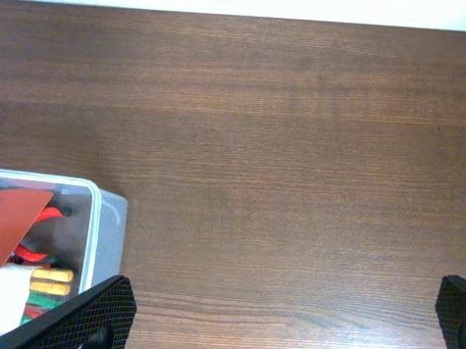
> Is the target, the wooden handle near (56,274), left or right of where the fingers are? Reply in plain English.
To line up with the wooden handle near (56,274), the gripper must shift left.
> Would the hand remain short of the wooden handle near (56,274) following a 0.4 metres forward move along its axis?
No.
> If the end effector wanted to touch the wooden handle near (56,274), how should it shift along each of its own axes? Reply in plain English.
The fingertips will meet the wooden handle near (56,274) after a gripper-frame move of 0.262 metres to the left, 0.185 metres down and 0.210 metres forward.
